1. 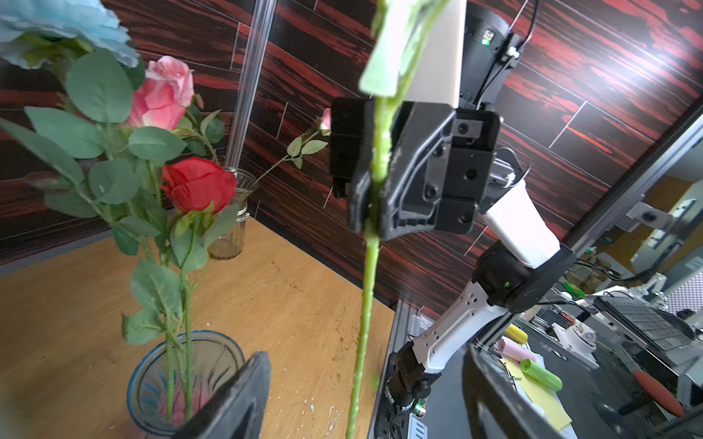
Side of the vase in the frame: left.
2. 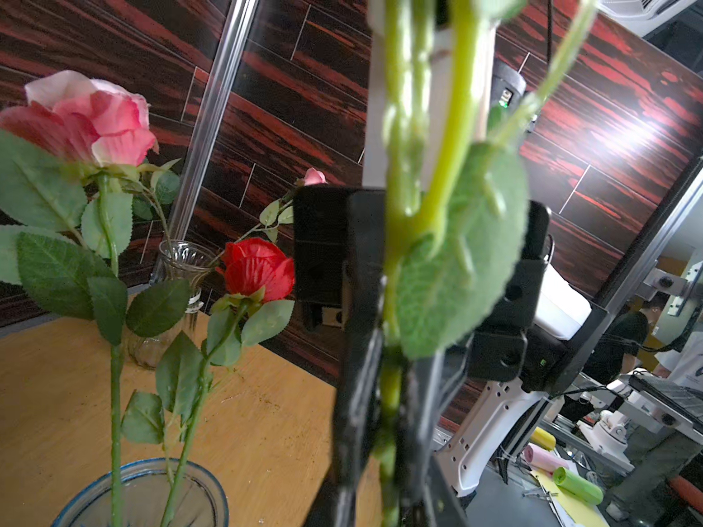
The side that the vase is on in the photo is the left.
